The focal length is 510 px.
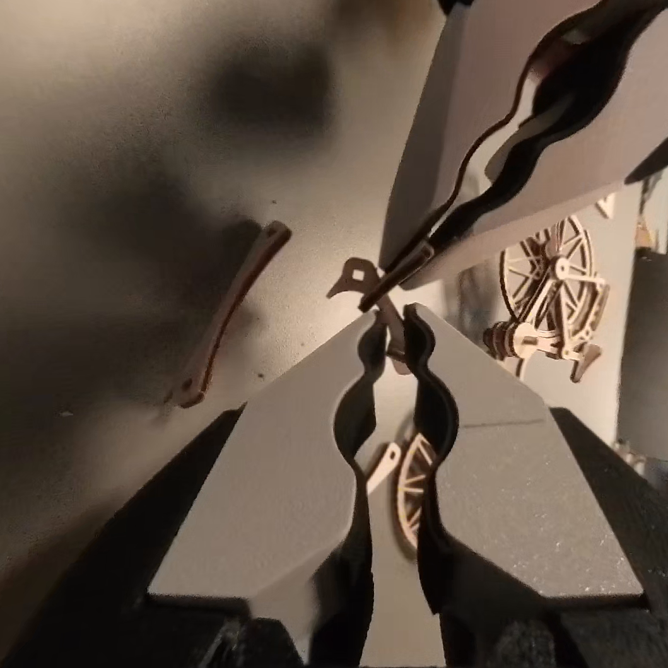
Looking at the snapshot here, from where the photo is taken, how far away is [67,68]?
11.4 cm

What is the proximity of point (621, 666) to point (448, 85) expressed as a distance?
118 millimetres

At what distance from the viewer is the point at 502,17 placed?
0.115 m

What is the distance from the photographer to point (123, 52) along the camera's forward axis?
0.121 m

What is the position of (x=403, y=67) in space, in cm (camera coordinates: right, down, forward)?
(2.9, -10.1, 19.6)

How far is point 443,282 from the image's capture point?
22.1 cm

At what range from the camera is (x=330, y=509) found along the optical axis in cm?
7.5

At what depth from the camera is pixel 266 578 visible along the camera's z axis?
0.067m

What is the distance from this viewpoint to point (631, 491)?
0.072m

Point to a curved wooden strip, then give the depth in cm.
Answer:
(226, 307), 13.7 cm

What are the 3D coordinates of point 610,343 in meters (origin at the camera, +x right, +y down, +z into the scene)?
(0.257, 0.009, 0.434)

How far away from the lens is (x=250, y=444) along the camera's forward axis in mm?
90
